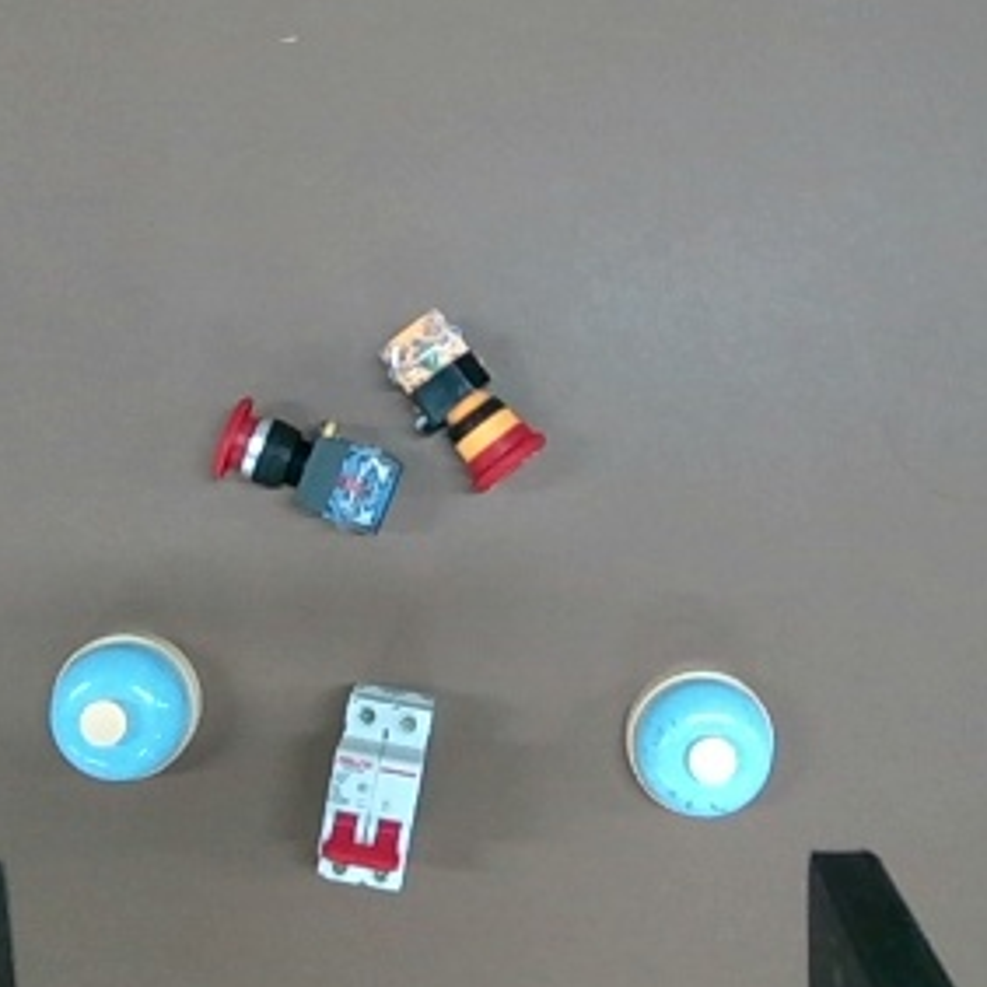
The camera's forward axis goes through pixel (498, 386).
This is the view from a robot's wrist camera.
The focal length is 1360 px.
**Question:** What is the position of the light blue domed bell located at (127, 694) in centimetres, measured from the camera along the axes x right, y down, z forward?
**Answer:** (-15.4, 12.9, 56.4)

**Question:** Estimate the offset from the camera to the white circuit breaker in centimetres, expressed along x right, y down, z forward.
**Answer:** (-4.6, 14.0, 56.4)

